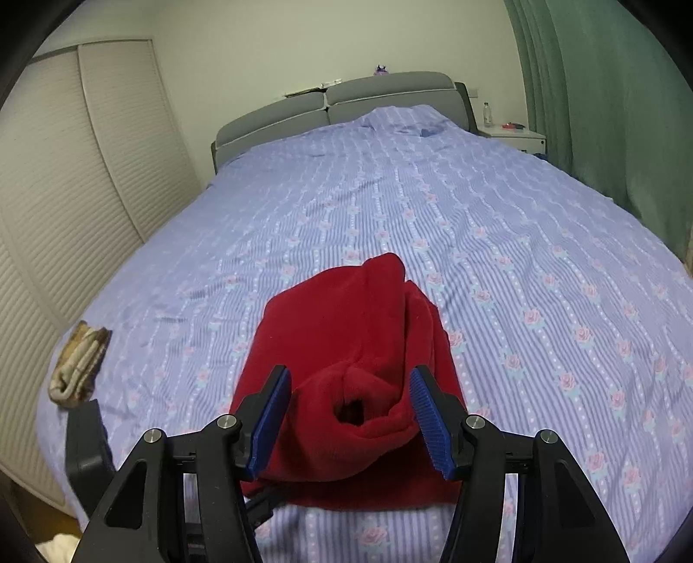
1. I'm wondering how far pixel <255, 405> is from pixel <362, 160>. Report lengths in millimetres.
863
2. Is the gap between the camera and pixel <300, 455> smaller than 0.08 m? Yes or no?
No
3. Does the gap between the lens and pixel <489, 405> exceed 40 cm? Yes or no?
No
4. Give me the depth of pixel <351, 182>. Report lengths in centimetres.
61.8
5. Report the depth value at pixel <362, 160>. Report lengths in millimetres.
793
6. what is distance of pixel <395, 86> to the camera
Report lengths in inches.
51.7
